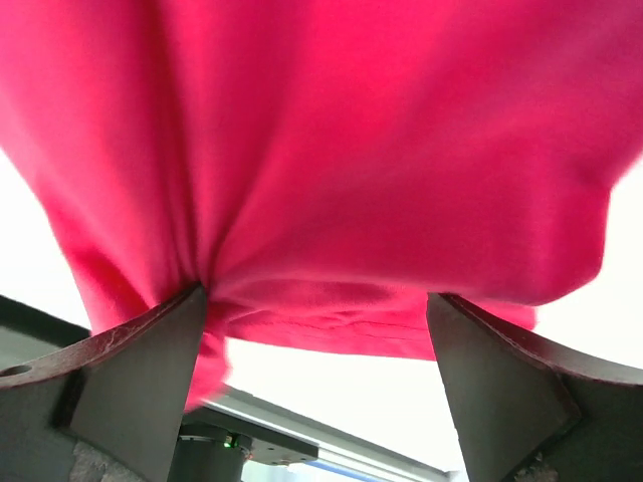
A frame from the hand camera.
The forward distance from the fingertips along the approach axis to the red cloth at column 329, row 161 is 0.7 cm.
